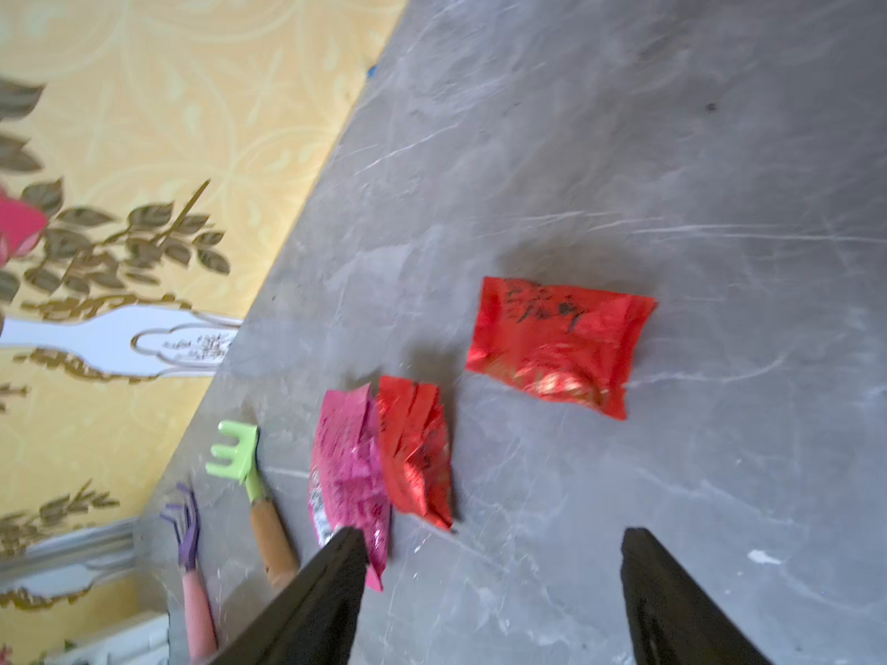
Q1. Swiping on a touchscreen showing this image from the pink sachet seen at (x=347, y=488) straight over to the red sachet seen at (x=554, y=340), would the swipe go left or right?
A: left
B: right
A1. B

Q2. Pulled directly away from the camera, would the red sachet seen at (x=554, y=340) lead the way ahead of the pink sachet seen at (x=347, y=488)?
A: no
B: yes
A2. A

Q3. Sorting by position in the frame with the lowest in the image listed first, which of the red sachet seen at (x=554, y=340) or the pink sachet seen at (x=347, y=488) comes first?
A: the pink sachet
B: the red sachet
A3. A

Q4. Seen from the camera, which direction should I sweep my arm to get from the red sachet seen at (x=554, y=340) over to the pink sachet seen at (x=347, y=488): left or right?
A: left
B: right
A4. A

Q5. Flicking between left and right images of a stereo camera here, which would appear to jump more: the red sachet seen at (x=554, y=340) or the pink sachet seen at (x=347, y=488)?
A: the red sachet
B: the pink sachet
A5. A

